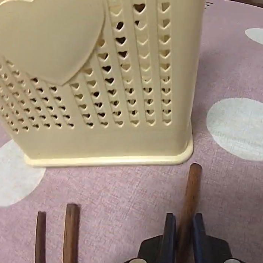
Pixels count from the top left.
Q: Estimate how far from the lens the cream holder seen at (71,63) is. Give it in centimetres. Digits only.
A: 9.8
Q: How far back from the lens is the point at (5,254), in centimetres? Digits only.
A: 12.3
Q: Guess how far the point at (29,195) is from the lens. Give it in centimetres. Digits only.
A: 15.2
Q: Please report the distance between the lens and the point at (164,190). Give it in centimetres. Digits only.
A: 13.7
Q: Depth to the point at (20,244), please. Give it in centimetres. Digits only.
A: 12.7
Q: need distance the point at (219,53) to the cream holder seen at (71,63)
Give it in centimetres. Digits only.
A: 19.9
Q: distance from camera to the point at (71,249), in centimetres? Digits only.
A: 11.7
